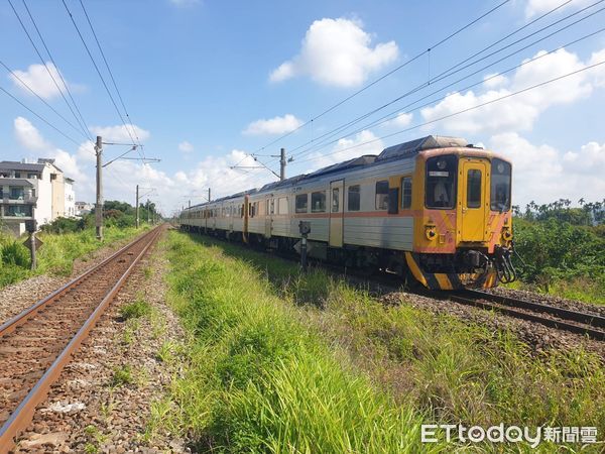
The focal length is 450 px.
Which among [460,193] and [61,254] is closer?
[460,193]

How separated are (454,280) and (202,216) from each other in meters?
39.2

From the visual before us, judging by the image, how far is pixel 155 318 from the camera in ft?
26.5

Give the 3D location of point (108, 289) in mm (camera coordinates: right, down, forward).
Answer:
(-5108, 1632, 11898)

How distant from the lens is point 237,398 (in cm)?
389

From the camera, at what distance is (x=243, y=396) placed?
379 cm

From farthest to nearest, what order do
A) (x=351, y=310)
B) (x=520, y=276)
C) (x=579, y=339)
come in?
(x=520, y=276) → (x=351, y=310) → (x=579, y=339)

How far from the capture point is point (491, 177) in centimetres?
1017

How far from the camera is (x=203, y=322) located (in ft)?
24.5

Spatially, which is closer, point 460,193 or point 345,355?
point 345,355

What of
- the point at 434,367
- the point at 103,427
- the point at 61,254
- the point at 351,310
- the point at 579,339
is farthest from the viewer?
the point at 61,254

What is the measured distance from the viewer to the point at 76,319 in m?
8.32

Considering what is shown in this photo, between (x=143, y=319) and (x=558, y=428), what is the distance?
6736mm

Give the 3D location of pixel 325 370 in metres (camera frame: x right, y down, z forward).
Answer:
(0.20, 1.27, 4.01)

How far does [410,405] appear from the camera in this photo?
3.57 meters

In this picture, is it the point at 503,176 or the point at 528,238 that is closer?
the point at 503,176

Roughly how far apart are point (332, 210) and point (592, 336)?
8345 millimetres

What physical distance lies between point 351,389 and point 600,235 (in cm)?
1659

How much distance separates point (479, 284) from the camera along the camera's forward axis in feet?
33.6

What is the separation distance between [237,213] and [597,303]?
2263cm

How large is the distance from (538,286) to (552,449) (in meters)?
11.1

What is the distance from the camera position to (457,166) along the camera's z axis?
975 cm

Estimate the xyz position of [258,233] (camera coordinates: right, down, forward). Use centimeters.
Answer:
(-235, 35, 2425)
